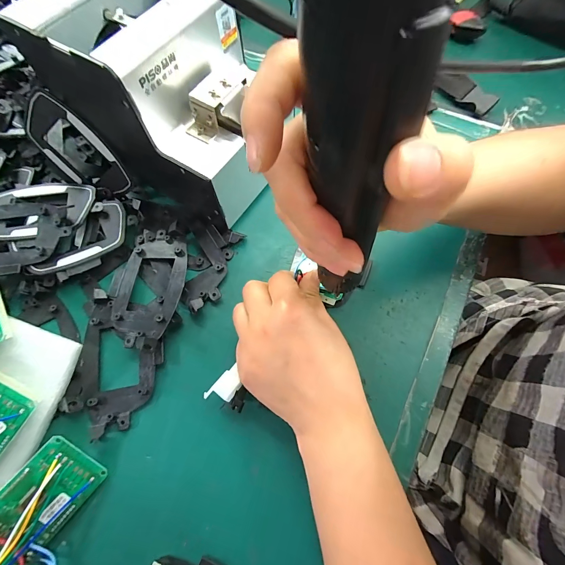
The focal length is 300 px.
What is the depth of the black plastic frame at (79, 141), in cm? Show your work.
Edges: (29, 99), (127, 192)
Physical span: about 13.4 cm
Apparent span = sqrt((127 - 29)^2 + (192 - 99)^2) = 135 px
Distance from the camera = focal length * physical span / apparent span = 300 * 13.4 / 135 = 29.8 cm
